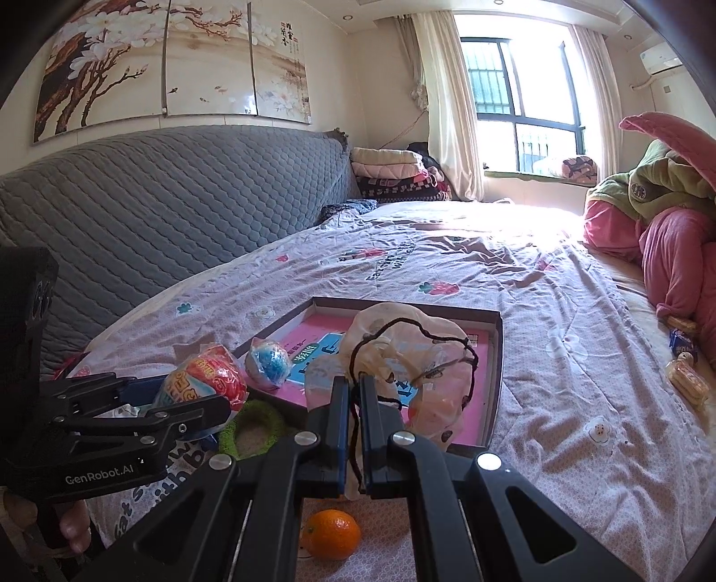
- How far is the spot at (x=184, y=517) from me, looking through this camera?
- It's about 4.5 centimetres away.
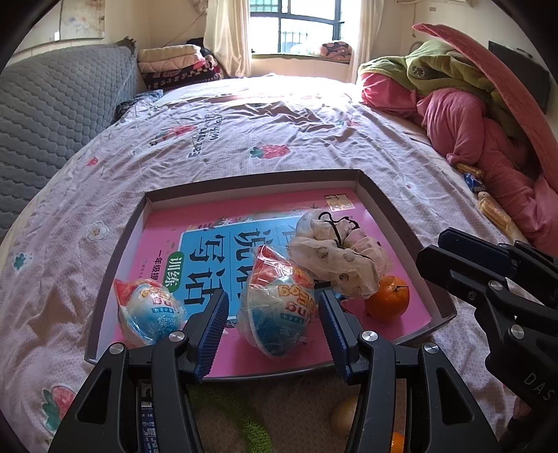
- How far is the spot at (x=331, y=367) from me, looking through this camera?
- It's about 11.2 centimetres away.
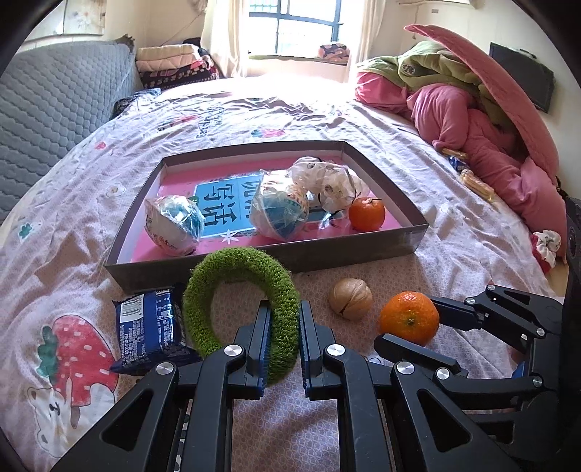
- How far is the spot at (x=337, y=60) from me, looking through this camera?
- It's about 206.9 centimetres away.
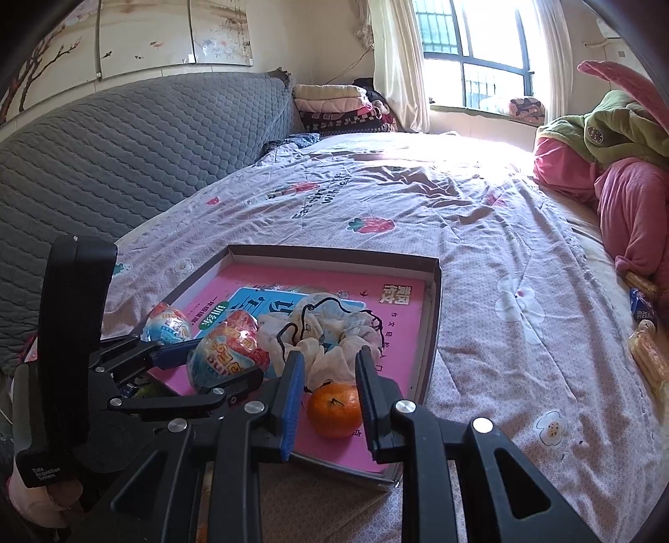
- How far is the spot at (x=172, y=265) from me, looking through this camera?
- It's about 38.1 centimetres away.
